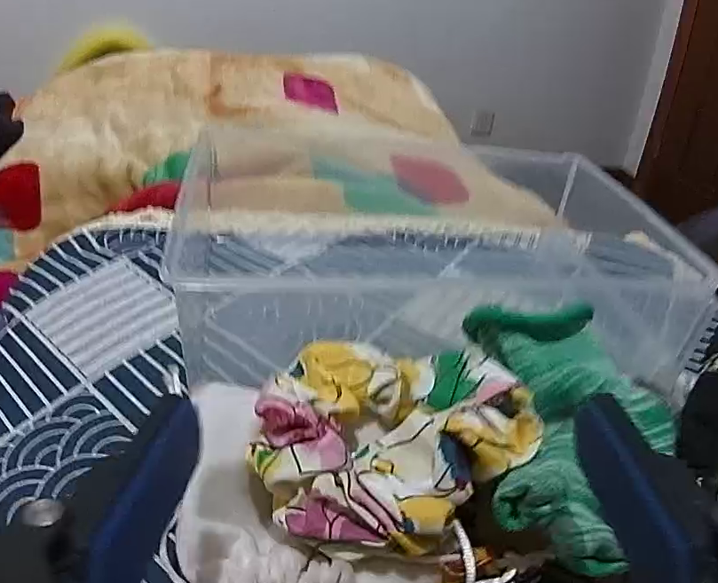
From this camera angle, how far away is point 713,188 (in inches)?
70.62

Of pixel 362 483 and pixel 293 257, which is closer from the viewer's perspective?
pixel 362 483

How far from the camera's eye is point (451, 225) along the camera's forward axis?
1.304 feet

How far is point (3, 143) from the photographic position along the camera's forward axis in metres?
0.576

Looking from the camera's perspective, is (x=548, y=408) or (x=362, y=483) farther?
(x=548, y=408)

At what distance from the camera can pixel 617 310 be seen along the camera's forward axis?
0.219m

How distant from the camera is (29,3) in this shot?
1122 millimetres

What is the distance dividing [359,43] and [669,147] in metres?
1.393

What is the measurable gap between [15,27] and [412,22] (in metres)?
1.196

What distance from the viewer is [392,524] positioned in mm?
130

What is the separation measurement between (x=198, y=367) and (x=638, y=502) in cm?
16.4

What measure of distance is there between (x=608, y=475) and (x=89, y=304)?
0.257 metres

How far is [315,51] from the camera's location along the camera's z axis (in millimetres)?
1517

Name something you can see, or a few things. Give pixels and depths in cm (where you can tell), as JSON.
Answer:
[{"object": "white drawstring pouch", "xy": [248, 562], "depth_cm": 13.2}, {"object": "beige patterned quilt", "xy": [230, 126]}, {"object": "clear plastic box", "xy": [416, 268]}]

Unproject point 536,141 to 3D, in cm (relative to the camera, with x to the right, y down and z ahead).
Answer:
(69.9, -58.8, 201.8)

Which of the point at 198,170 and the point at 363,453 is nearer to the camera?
the point at 363,453

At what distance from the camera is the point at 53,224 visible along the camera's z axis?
558mm

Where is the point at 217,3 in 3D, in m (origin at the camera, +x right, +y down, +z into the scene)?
(-0.403, -0.791, 1.329)
